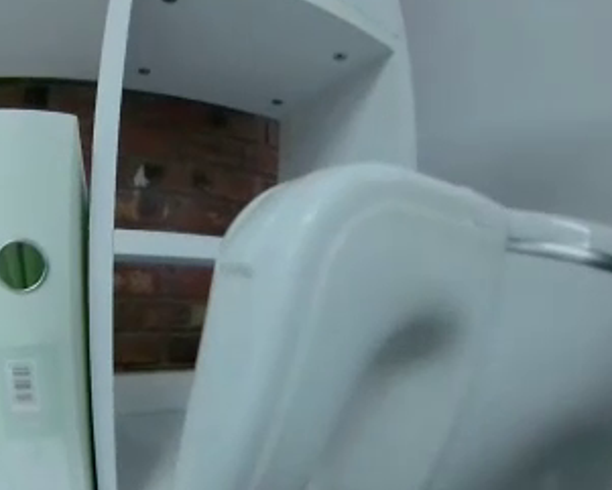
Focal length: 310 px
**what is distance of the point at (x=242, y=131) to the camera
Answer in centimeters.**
I'd say 58.8 centimeters.

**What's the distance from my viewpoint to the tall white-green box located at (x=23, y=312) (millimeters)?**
Close to 114 millimeters.

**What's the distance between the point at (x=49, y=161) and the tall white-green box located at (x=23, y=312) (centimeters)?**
They're about 8.5 centimeters apart.

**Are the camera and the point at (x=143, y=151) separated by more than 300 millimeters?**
Yes

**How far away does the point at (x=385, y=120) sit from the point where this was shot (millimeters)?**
362 millimeters from the camera.

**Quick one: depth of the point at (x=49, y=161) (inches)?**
Its depth is about 5.1 inches.

